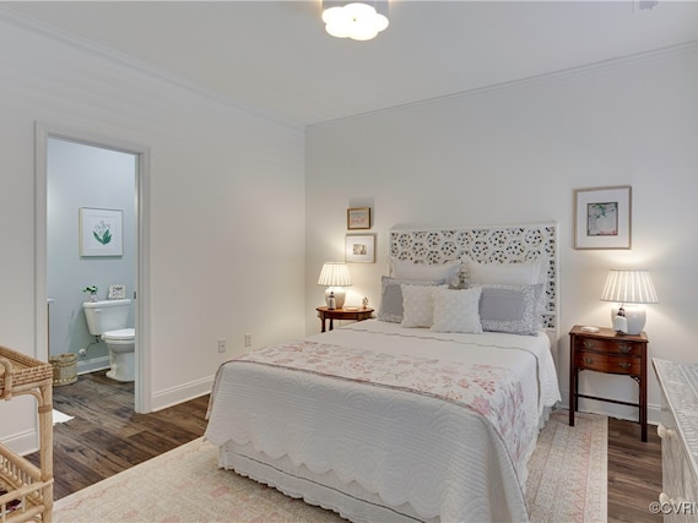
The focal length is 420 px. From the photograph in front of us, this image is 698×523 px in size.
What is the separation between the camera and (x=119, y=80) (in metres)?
3.05

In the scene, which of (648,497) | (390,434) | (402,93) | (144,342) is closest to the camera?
(390,434)

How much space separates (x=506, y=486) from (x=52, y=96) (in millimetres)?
3384

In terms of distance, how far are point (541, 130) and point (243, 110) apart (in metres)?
2.72

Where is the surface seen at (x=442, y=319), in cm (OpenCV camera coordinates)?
(70, 44, 321)

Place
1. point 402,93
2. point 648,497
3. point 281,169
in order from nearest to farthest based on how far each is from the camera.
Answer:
1. point 648,497
2. point 402,93
3. point 281,169

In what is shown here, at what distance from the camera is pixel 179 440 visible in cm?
283

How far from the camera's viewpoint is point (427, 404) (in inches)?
70.2

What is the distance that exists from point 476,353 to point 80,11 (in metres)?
3.16

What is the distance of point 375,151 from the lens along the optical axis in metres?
4.40

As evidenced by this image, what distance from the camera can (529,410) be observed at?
2333 millimetres

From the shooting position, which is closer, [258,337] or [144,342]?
[144,342]

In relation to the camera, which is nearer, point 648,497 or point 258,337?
point 648,497

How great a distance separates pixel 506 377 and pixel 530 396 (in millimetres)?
426

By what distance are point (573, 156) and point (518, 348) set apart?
174 cm

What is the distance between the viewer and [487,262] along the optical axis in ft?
12.2

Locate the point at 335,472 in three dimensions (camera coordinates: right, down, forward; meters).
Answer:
(-0.06, 0.98, 1.94)

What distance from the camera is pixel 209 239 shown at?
377cm

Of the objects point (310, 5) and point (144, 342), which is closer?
point (310, 5)

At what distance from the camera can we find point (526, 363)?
247 centimetres

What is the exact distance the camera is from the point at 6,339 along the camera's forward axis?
2.48 m

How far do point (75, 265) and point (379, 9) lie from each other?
3.96 meters

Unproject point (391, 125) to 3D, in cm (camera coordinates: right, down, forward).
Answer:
(43, -139, 430)
